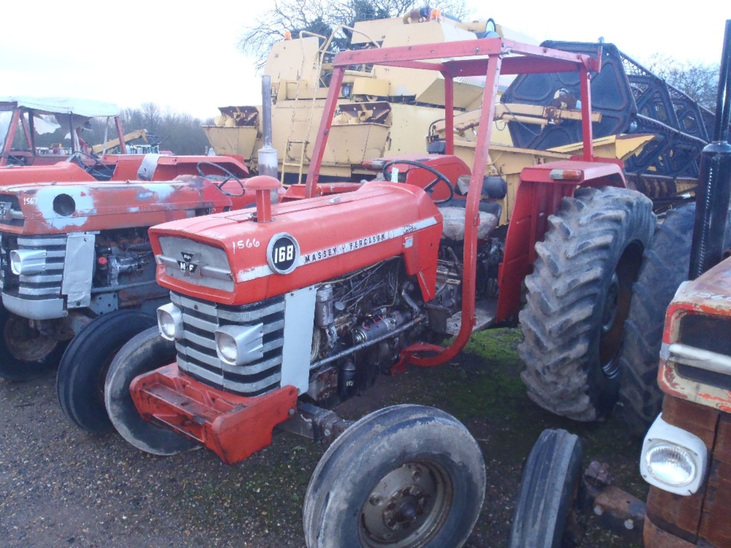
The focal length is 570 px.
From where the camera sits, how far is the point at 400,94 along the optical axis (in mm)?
8375

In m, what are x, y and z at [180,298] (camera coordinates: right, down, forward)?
(-0.77, 0.10, 2.35)

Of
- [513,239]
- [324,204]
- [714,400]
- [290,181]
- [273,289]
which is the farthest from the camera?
[290,181]

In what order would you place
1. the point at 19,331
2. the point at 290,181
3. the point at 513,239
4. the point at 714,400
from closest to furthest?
the point at 714,400
the point at 513,239
the point at 19,331
the point at 290,181

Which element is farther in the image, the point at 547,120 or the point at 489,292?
the point at 547,120

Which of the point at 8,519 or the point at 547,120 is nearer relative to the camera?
the point at 8,519

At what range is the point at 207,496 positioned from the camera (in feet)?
9.21

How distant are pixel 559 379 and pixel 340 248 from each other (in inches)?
49.3

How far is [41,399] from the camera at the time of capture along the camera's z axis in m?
3.91

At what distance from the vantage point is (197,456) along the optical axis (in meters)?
3.16

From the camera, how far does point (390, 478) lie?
211 centimetres

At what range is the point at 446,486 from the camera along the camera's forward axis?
2234mm

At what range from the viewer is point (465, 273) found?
2.88 metres

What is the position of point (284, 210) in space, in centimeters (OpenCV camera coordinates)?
(-36, -28, 250)

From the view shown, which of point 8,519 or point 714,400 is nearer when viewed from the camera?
point 714,400

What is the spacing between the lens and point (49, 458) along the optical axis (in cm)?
318

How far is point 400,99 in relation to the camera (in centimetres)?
853

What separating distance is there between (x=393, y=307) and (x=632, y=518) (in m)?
1.55

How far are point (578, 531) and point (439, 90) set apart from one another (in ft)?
24.2

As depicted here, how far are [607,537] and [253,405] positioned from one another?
1.65m

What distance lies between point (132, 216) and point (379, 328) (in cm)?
204

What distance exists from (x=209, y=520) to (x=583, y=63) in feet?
10.5

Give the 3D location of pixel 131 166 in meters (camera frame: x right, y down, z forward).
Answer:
(-2.19, -1.00, 5.31)
